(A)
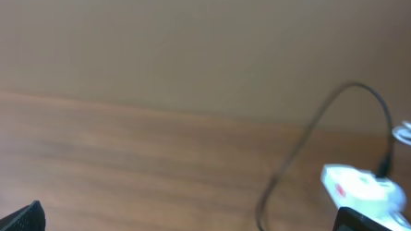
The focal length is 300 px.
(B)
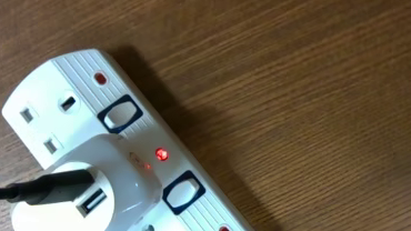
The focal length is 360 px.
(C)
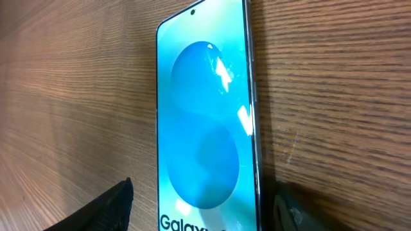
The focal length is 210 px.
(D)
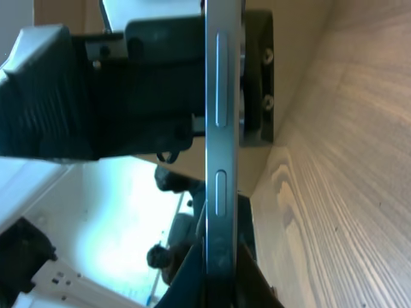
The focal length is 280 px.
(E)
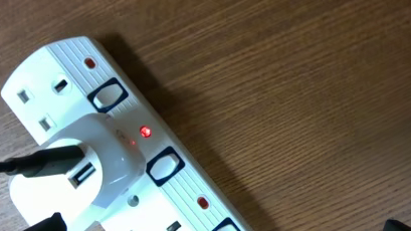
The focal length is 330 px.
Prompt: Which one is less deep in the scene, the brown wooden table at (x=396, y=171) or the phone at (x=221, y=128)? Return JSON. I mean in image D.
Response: {"estimate": "phone"}

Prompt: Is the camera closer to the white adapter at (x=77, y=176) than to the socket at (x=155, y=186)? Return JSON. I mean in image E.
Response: {"estimate": true}

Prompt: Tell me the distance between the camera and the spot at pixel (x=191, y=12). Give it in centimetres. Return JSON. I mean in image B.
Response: {"estimate_cm": 22.0}

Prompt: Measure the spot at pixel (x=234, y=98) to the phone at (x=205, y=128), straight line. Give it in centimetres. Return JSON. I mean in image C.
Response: {"estimate_cm": 2.3}

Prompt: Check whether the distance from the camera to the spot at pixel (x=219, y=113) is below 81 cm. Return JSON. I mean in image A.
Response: {"estimate": true}

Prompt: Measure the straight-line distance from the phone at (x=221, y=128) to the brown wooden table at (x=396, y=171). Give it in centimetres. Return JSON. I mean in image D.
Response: {"estimate_cm": 29.2}

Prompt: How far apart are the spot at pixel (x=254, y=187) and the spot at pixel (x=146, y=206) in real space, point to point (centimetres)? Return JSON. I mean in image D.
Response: {"estimate_cm": 236.8}

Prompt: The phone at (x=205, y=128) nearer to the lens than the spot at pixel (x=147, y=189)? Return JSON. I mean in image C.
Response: {"estimate": true}

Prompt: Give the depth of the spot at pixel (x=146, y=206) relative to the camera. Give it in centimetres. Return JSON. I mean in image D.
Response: {"estimate_cm": 307.5}

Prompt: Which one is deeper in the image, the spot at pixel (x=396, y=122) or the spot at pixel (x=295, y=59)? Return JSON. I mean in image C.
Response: {"estimate": "spot at pixel (x=295, y=59)"}

